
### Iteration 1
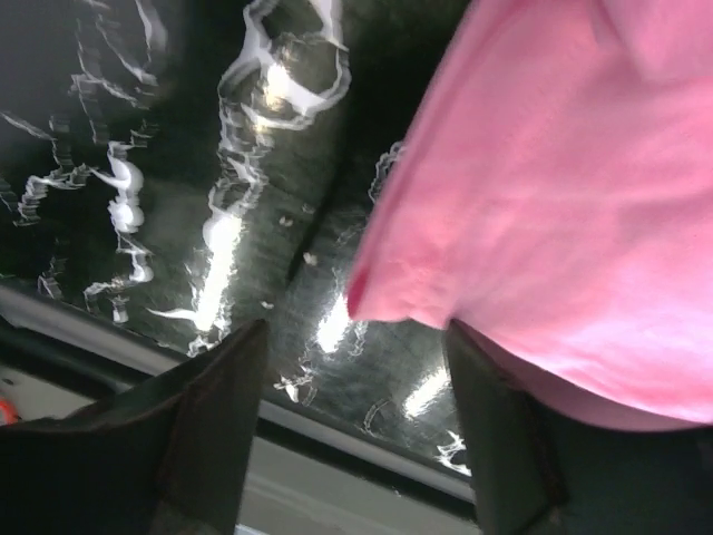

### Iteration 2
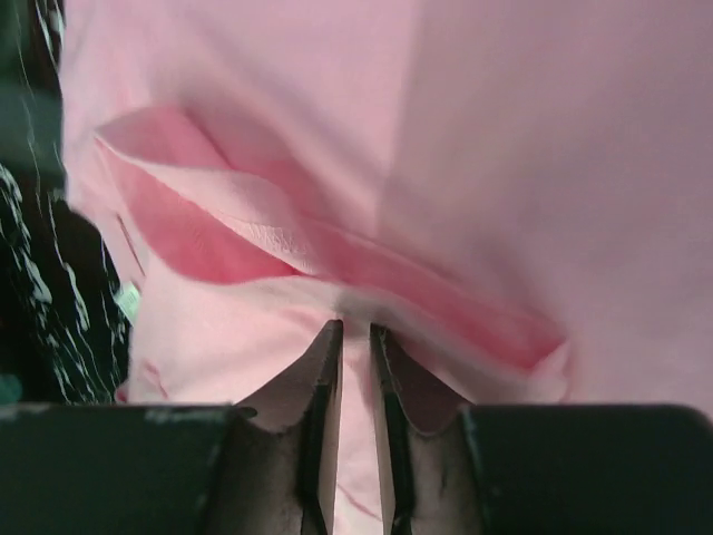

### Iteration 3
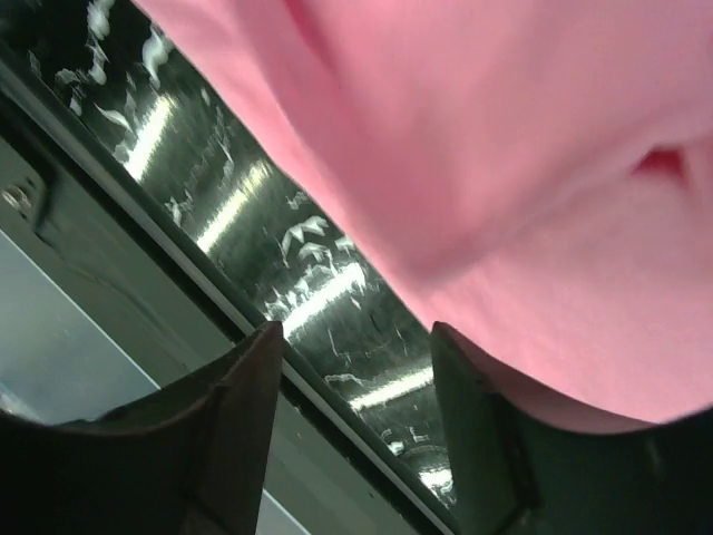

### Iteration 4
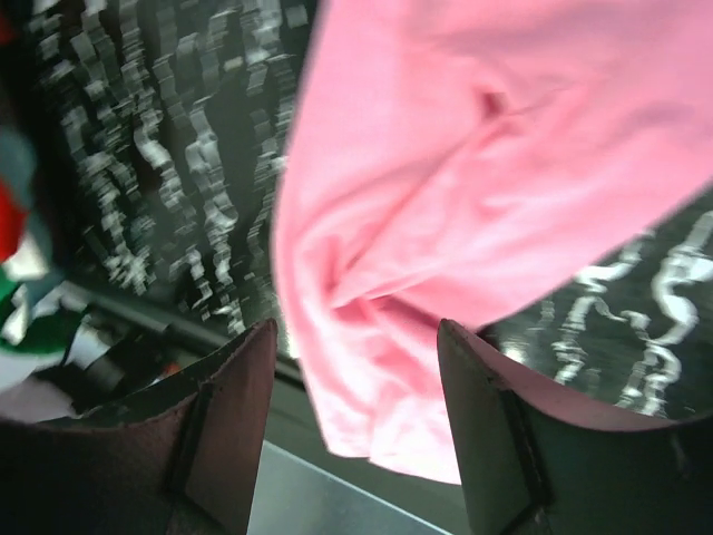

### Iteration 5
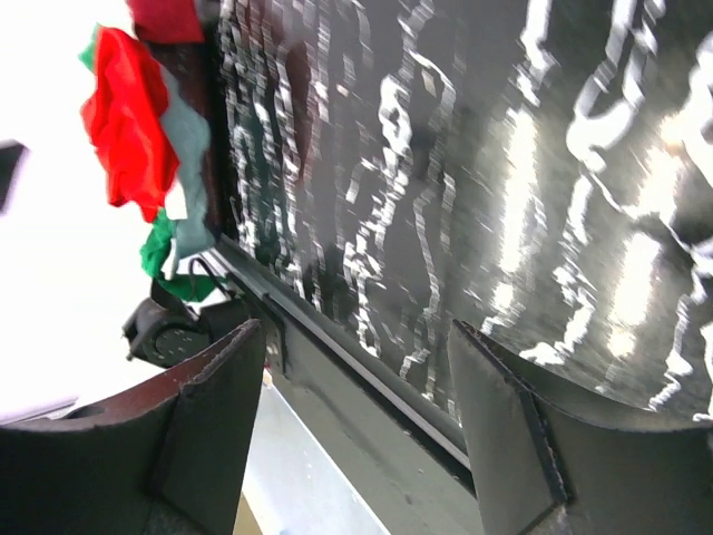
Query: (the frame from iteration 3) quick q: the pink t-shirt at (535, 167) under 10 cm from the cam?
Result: no
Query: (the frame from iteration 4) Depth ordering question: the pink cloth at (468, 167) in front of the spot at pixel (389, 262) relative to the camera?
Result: yes
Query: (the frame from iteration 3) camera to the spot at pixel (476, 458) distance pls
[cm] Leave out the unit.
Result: 9.3
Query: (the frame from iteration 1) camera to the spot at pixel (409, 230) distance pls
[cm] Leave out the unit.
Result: 12.5
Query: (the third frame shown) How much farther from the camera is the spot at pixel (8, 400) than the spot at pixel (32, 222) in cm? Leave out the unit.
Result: 28.2
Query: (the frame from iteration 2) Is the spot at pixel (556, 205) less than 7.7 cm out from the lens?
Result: no
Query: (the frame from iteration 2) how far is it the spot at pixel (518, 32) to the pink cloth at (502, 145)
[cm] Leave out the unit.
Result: 2.5
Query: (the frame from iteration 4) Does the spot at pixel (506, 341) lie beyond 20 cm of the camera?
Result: yes
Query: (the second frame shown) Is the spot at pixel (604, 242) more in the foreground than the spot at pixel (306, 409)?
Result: no
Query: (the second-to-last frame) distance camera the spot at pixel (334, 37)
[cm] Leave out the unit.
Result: 24.1
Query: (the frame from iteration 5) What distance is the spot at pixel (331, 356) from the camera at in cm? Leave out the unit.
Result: 41.6
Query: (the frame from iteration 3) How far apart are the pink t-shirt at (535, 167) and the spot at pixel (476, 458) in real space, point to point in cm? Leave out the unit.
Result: 10.3
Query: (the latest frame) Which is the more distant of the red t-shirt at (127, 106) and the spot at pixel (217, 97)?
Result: spot at pixel (217, 97)
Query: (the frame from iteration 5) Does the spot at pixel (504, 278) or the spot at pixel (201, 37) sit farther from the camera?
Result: spot at pixel (201, 37)
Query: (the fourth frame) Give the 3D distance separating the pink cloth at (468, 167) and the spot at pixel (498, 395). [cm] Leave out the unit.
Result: 17.1
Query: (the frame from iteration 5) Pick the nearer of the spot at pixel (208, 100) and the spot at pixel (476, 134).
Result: spot at pixel (476, 134)
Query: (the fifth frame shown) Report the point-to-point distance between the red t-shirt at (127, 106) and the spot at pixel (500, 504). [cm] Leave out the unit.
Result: 50.7
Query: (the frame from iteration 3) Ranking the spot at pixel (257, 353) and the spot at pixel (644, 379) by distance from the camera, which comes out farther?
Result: spot at pixel (644, 379)
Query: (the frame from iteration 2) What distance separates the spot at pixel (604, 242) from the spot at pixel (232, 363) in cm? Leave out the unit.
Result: 16.6
